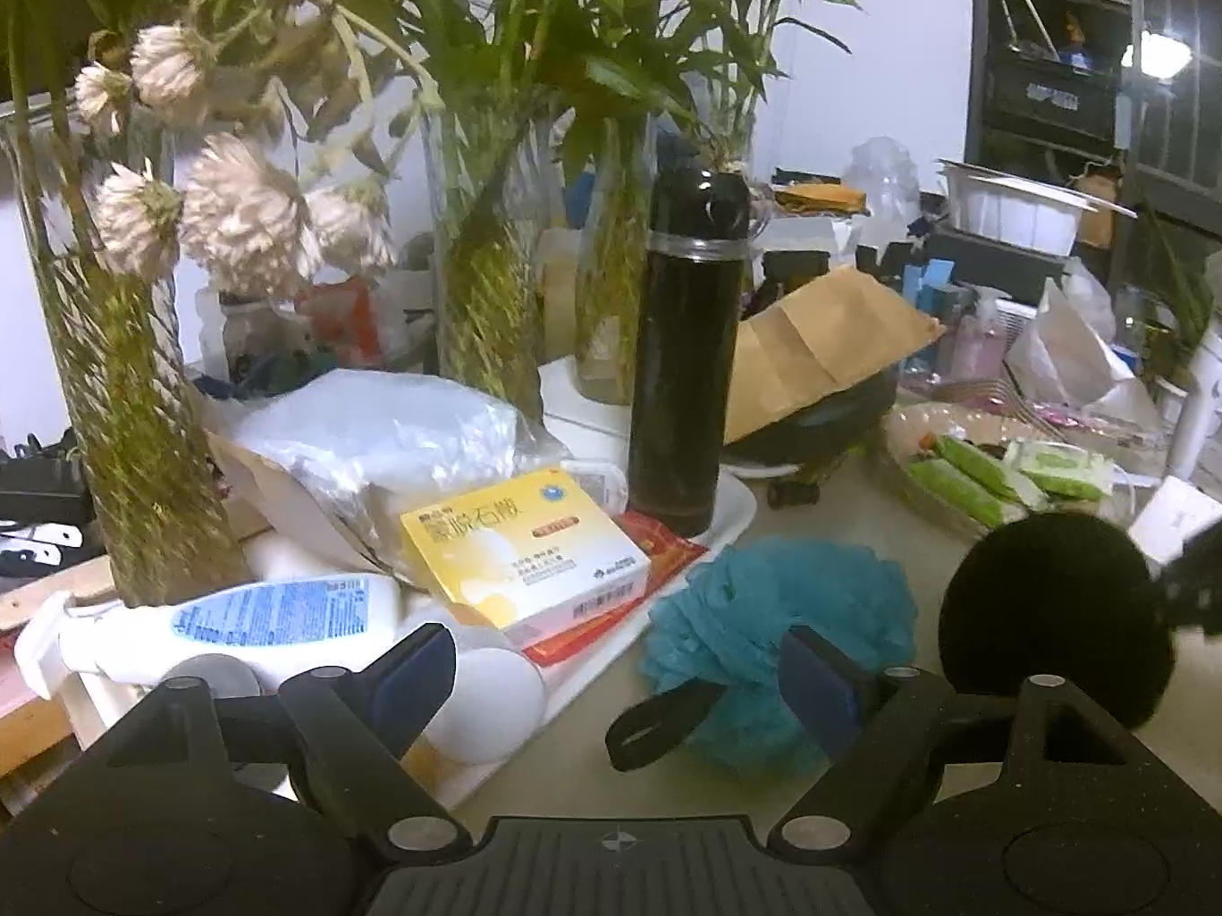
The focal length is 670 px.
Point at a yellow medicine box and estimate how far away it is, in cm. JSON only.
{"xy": [525, 553], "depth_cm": 35.9}
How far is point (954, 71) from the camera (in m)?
1.092
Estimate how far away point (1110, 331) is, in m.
0.970
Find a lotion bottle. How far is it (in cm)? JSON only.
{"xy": [266, 616], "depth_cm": 28.5}
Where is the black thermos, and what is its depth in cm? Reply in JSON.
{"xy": [685, 353], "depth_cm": 40.1}
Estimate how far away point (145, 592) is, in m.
0.289
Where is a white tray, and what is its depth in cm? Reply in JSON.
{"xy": [734, 505], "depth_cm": 47.5}
